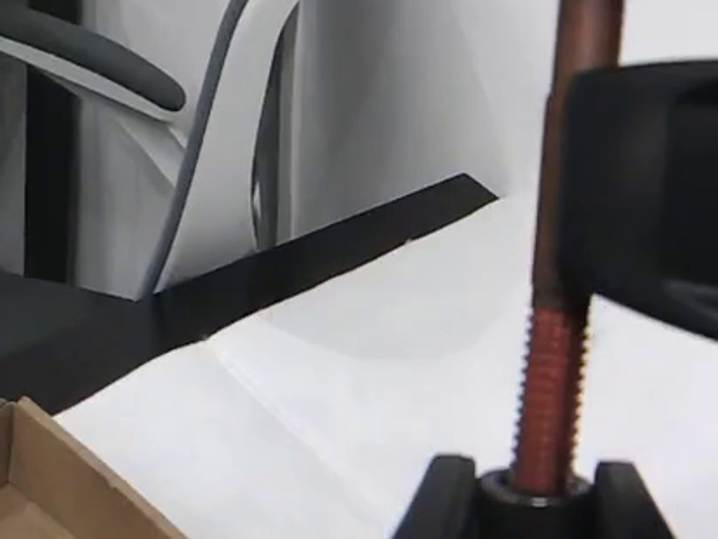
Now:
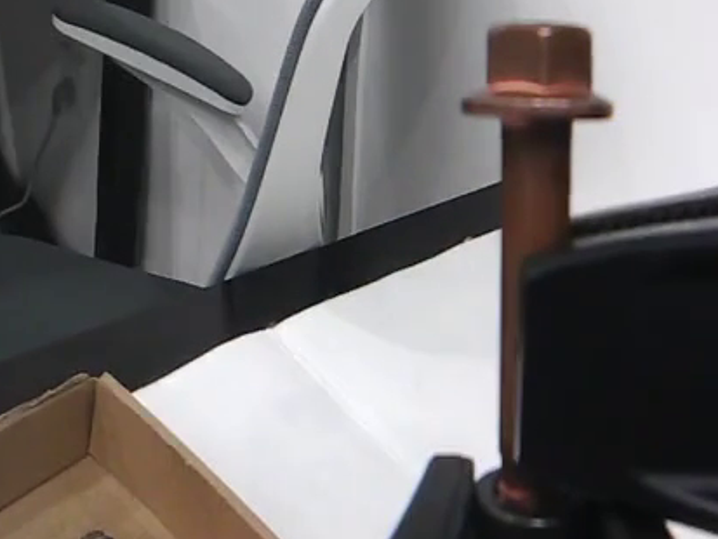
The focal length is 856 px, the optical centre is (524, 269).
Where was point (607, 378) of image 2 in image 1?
moved
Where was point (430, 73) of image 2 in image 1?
[367, 75]
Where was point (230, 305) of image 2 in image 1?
[160, 318]
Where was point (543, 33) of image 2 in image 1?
moved
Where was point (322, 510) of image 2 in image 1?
[259, 527]
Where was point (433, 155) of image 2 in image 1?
[374, 158]
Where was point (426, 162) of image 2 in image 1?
[367, 165]
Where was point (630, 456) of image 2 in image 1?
moved
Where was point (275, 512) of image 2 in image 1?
[209, 532]
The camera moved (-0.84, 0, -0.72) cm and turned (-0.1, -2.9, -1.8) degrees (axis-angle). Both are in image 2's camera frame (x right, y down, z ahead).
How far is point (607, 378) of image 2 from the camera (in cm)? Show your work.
In image 1: it moved, so can't triangulate
Depth by eye ≈ 8.9 cm
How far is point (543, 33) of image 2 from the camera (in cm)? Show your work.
In image 1: it moved, so can't triangulate
Depth by eye ≈ 9.7 cm
